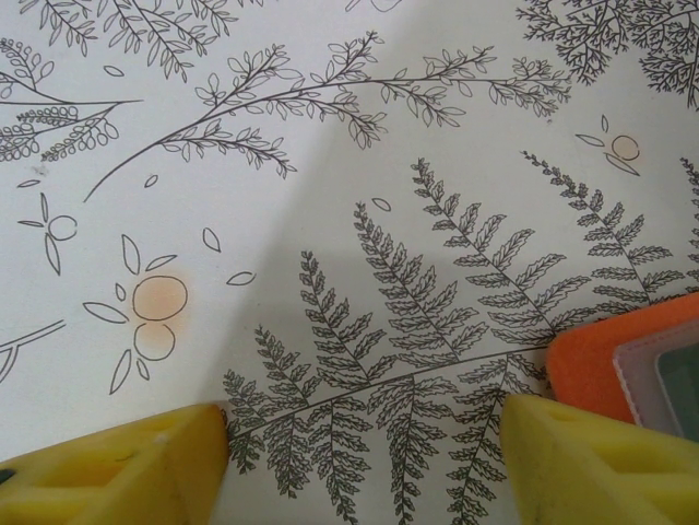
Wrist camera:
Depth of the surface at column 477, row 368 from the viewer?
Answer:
10.0 cm
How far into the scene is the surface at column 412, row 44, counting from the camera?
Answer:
11.8 cm
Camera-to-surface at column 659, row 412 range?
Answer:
8.3 cm
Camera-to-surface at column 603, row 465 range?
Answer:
6.2 cm
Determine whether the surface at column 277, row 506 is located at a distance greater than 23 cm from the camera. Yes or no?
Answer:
no
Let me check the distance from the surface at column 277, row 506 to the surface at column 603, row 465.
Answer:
6.5 cm
